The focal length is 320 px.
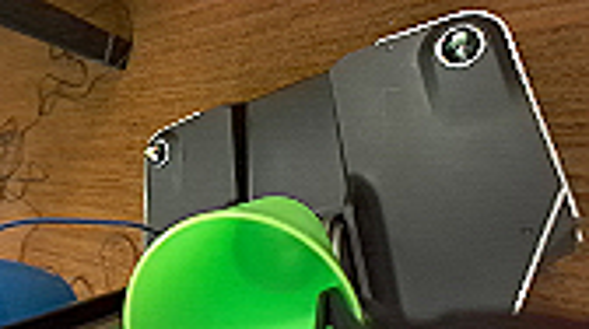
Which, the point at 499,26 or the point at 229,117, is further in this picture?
the point at 229,117

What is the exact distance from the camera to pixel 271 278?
177mm

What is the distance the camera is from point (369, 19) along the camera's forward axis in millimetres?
664

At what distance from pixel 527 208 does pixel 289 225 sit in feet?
1.11

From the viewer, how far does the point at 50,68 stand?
106.6 centimetres

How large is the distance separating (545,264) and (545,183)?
0.09 m

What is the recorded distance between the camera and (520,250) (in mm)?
335

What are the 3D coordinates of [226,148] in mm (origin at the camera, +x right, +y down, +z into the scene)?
(-120, -28, 563)

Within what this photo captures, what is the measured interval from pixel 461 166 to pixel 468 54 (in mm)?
139

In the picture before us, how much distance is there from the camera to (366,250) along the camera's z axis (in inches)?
15.70

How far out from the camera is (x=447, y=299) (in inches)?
14.24

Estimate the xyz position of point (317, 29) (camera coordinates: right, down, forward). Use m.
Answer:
(0.057, -0.323, 0.757)

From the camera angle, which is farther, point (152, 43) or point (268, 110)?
point (152, 43)

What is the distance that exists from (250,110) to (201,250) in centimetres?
49.2

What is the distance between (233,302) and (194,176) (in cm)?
45.4

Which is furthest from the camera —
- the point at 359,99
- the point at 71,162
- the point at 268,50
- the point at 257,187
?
the point at 71,162

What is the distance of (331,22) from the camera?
745mm

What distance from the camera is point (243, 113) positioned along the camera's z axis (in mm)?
611

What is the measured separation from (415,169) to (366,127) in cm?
8.7

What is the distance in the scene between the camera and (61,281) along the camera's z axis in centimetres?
25.4

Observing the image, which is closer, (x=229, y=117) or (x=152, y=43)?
(x=229, y=117)

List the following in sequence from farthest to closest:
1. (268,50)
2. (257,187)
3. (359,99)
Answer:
(268,50)
(257,187)
(359,99)

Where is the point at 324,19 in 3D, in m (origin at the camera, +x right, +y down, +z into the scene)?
(0.073, -0.347, 0.754)
